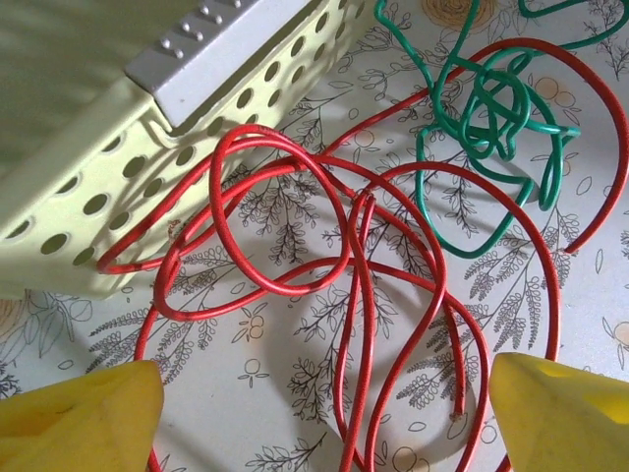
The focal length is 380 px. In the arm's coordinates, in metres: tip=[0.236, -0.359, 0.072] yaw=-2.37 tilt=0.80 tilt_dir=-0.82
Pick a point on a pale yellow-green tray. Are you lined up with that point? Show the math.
Pale yellow-green tray: pixel (97, 178)
Where the gripper would land if lowered straight down: (321, 376)
Offset right in the image ≈ -0.056 m
Offset up in the image ≈ 0.046 m
Image right, in the arm's axes = (cos(yaw), sin(yaw)) = (cos(-2.37), sin(-2.37)) = (-0.717, -0.697)
Image up, in the arm's axes = (-sin(yaw), cos(yaw)) = (0.697, -0.717)
Move = offset right × image right + offset up × image up = -0.056 × (-0.717, -0.697) + 0.046 × (0.697, -0.717) = (0.072, 0.006) m
Target = tip + move = (0.236, -0.359) + (0.072, 0.006) = (0.308, -0.353) m
Length of the move = √(0.072² + 0.006²) = 0.072 m
Lined up (within 0.02 m)? 0.072 ≥ 0.02, so no
